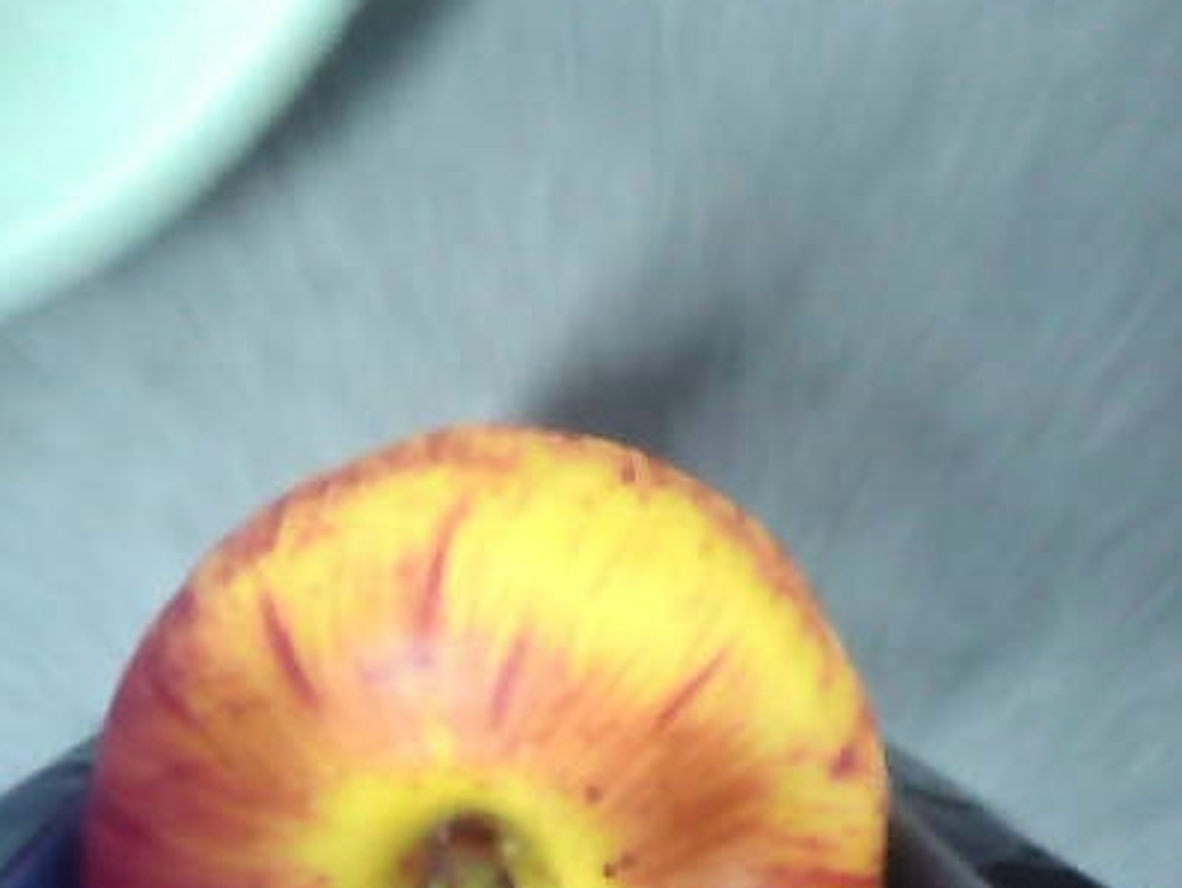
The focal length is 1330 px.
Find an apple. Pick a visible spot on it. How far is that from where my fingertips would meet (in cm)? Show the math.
Where the fingertips would meet: pixel (482, 759), depth ≈ 13.4 cm
Apple: pixel (491, 788), depth ≈ 9.5 cm
Ahead = object depth - fingertip depth = 9.5 - 13.4 = -3.9 cm
Right of the fingertips ≈ 0.1 cm
Down from the fingertips ≈ -0.6 cm
Straight-line distance = √(ahead² + right² + down²) = √((-3.9)² + 0.1² + (-0.6)²) = 3.9 cm
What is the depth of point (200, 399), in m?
0.189
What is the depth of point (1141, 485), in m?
0.173
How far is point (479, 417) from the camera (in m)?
0.184
